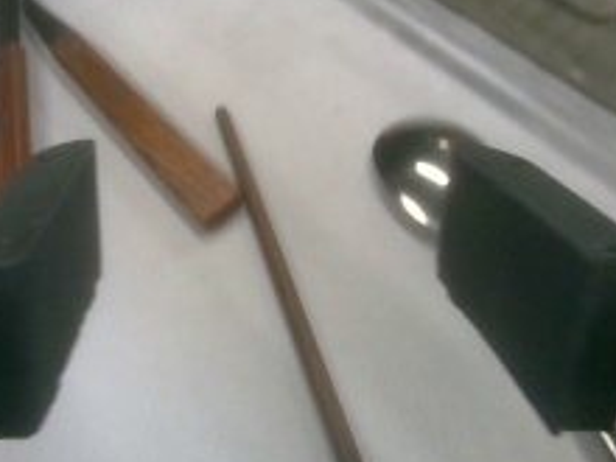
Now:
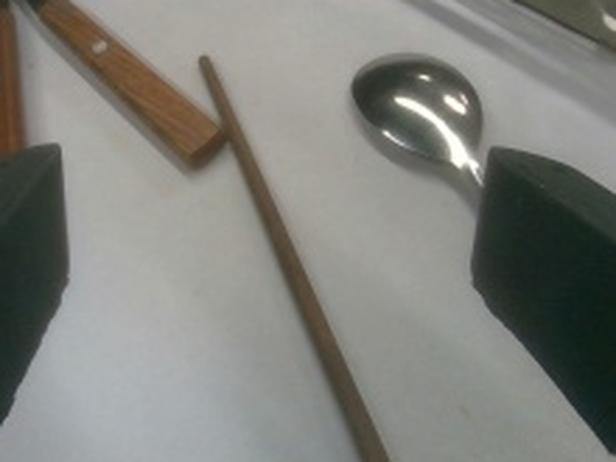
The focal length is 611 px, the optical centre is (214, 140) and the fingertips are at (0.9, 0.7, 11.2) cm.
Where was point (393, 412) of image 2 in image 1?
out of view
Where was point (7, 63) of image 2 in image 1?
[16, 102]
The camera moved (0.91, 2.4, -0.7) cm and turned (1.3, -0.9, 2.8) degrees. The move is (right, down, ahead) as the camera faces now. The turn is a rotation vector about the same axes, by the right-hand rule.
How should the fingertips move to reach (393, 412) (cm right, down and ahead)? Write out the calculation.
In image 1: out of view, so can't triangulate
Depth by eye: about 15.7 cm
Right of the camera = (x - centre x) * depth / focal length = (393 - 214) * 15.7 / 611 = 4.6 cm
Down from the camera = (y - centre y) * depth / focal length = (412 - 140) * 15.7 / 611 = 7.0 cm
From the fingertips = (right, down, depth) - fingertips = (4.6, 7.0, 15.7) - (0.9, 0.7, 11.2) = (3.7, 6.3, 4.5) cm
Would the fingertips close on that exact spot? no
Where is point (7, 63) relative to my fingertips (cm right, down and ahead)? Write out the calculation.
In image 1: (16, 102)
Lens distortion: small
With the camera's turn undone = (16, 102) rotated by (-1.3, 0.9, -2.8) degrees = (25, 125)
Disparity in y = 125 - 63 = 62 px
Pixels from centre = 125 - 140 = -15 px
Depth = (focal length * move down - pixels from centre * move ahead) / disparity = (611 * 2.4 - (-15) * (-0.7)) / 62 = (1466.4 - 10.5) / 62 = 1455.9 / 62 = 23.5 cm
Right of the camera = (x - centre x) * depth / focal length = (7 - 214) * 23.5 / 611 = -8.0 cm
Down from the camera = (y - centre y) * depth / focal length = (63 - 140) * 23.5 / 611 = -3.0 cm
From the fingertips = (right, down, depth) - fingertips = (-8.0, -3.0, 23.5) - (0.9, 0.7, 11.2) = (-8.9, -3.7, 12.3) cm
Would the fingertips close on that exact spot? no
